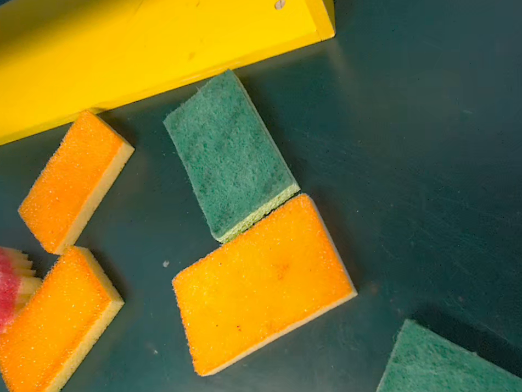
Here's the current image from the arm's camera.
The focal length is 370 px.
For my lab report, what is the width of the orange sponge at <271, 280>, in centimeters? approx. 6.9 cm
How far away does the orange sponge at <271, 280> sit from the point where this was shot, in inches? approx. 9.4 in
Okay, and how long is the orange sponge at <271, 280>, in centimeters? approx. 11.6 cm
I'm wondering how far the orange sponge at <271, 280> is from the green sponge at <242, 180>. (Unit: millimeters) approx. 73 mm
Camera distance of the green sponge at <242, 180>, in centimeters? approx. 26.8 cm
